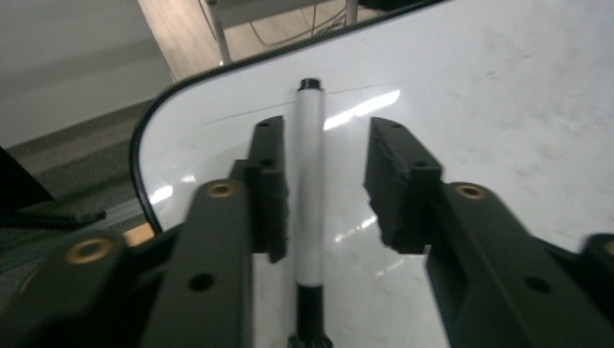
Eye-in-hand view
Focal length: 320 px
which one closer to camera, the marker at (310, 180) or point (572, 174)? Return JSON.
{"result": "marker at (310, 180)"}

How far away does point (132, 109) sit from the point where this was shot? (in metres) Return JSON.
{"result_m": 1.337}

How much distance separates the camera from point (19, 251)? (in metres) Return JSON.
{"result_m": 1.009}

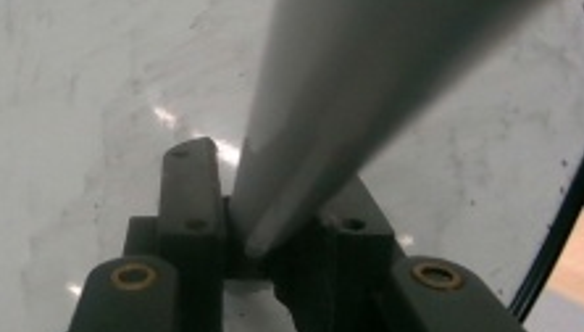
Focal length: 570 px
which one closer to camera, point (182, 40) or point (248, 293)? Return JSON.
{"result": "point (248, 293)"}

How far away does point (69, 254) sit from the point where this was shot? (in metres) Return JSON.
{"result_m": 0.133}

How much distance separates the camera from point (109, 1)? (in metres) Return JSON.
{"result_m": 0.150}

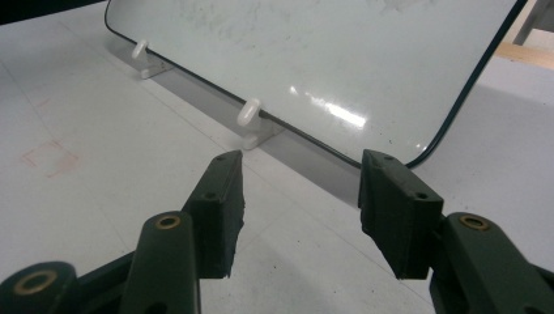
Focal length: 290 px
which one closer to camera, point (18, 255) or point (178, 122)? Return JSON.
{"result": "point (18, 255)"}

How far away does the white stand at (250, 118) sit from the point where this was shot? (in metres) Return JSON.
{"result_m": 0.203}

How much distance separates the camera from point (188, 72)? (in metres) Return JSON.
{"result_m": 0.255}

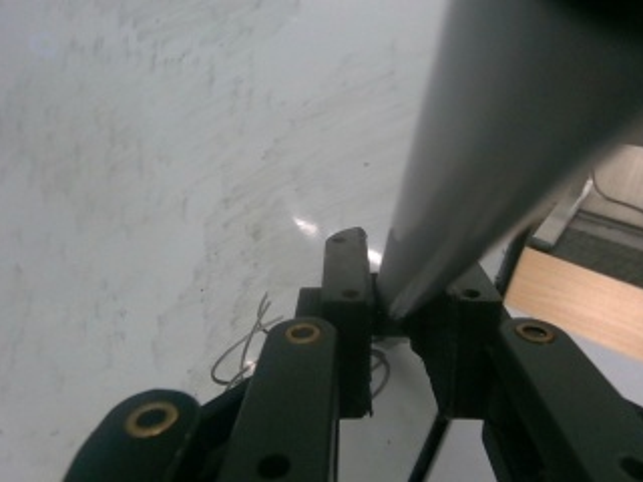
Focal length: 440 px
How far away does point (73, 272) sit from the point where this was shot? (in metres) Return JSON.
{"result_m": 0.184}

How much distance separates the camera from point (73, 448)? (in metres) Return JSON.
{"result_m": 0.159}

